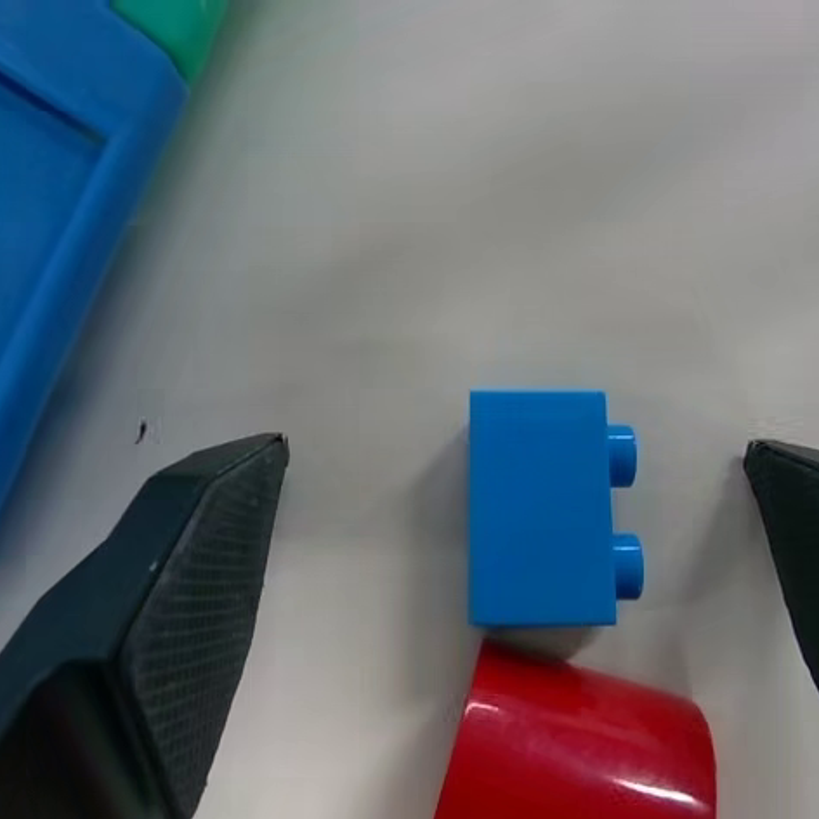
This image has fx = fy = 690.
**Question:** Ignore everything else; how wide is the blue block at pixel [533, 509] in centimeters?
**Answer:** About 2 cm, judging by the image.

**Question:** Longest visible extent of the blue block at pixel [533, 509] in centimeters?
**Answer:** Looks like 3 cm.

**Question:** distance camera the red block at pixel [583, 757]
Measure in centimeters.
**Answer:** About 8 cm from the camera.

